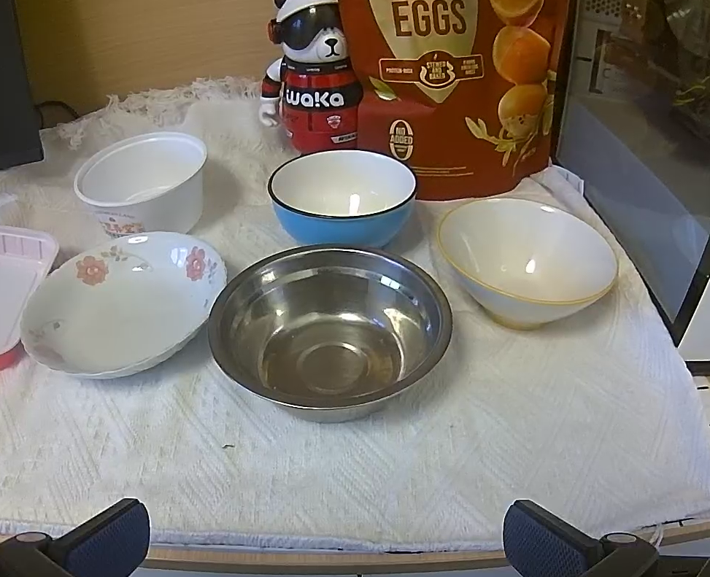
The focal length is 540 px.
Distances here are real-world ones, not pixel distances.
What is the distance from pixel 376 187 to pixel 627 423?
334mm

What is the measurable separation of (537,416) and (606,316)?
0.142 metres

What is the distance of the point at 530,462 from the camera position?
1.139ft

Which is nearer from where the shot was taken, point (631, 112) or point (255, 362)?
point (255, 362)

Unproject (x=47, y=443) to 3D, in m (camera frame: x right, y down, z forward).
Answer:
(-0.238, 0.113, 0.360)

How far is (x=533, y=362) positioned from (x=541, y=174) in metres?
0.329

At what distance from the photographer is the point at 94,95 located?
67.4 centimetres

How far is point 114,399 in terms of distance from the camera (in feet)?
1.292

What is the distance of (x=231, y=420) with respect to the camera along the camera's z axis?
1.246 feet

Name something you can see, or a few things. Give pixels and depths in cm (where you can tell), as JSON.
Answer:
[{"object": "panda figurine", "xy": [311, 76], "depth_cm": 55.7}, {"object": "white cup", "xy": [144, 190]}, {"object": "red pouch", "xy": [454, 39], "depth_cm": 51.5}]

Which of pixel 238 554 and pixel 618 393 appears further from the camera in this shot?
pixel 618 393

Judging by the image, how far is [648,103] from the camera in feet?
1.514

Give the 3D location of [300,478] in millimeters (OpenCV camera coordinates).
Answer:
(-36, 124, 342)

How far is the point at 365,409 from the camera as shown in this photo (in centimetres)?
36.7

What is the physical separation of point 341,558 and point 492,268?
28.7cm

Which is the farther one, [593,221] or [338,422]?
[593,221]

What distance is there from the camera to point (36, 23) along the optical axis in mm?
595

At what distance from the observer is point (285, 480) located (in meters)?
0.341
